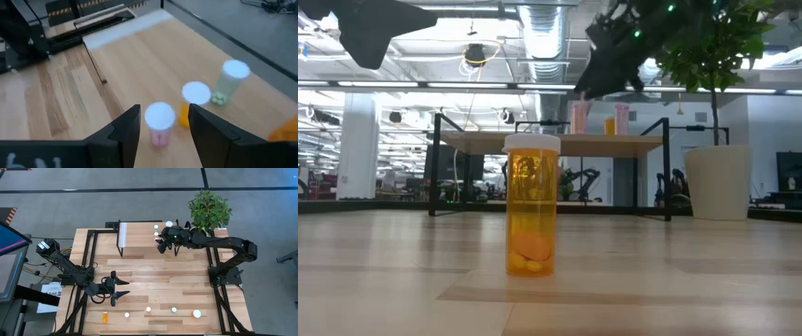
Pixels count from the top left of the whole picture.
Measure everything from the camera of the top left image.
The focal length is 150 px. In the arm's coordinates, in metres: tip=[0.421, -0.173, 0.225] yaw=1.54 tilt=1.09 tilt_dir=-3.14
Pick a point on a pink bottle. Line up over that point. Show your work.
Pink bottle: pixel (159, 122)
Going straight down, the gripper lands at: (165, 123)
Gap right in the picture ≈ -0.004 m
Gap up in the picture ≈ 0.001 m
Picture right, in the arm's axes = (cos(yaw), sin(yaw)) = (cos(1.54), sin(1.54)) = (0.031, 1.000)
Picture up, in the arm's axes = (-sin(yaw), cos(yaw)) = (-1.000, 0.031)
Move = gap right * picture right + gap up * picture up = -0.004 * (0.031, 1.000) + 0.001 * (-1.000, 0.031) = (-0.001, -0.004) m
Target = tip + move = (0.421, -0.173) + (-0.001, -0.004) = (0.420, -0.177) m
Distance to move = sqrt((-0.001)^2 + (-0.004)^2) = 0.004 m
Already lined up (within 0.02 m)? 0.004 < 0.02, so yes
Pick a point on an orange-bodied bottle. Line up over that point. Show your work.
Orange-bodied bottle: pixel (195, 92)
Going straight down, the gripper lands at: (165, 123)
Gap right in the picture ≈ 0.031 m
Gap up in the picture ≈ 0.031 m
Picture right, in the arm's axes = (cos(yaw), sin(yaw)) = (cos(1.54), sin(1.54)) = (0.031, 1.000)
Picture up, in the arm's axes = (-sin(yaw), cos(yaw)) = (-1.000, 0.031)
Move = gap right * picture right + gap up * picture up = 0.031 * (0.031, 1.000) + 0.031 * (-1.000, 0.031) = (-0.030, 0.032) m
Target = tip + move = (0.421, -0.173) + (-0.030, 0.032) = (0.391, -0.141) m
Distance to move = sqrt((-0.030)^2 + 0.032^2) = 0.044 m
Already lined up (within 0.02 m)? 0.044 >= 0.02, so no
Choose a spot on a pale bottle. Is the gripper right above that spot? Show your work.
Pale bottle: pixel (229, 84)
Going straight down, the gripper lands at: (165, 123)
Gap right in the picture ≈ 0.073 m
Gap up in the picture ≈ 0.052 m
Picture right, in the arm's axes = (cos(yaw), sin(yaw)) = (cos(1.54), sin(1.54)) = (0.031, 1.000)
Picture up, in the arm's axes = (-sin(yaw), cos(yaw)) = (-1.000, 0.031)
Move = gap right * picture right + gap up * picture up = 0.073 * (0.031, 1.000) + 0.052 * (-1.000, 0.031) = (-0.050, 0.075) m
Target = tip + move = (0.421, -0.173) + (-0.050, 0.075) = (0.371, -0.098) m
Distance to move = sqrt((-0.050)^2 + 0.075^2) = 0.090 m
Lined up (within 0.02 m)? 0.090 >= 0.02, so no
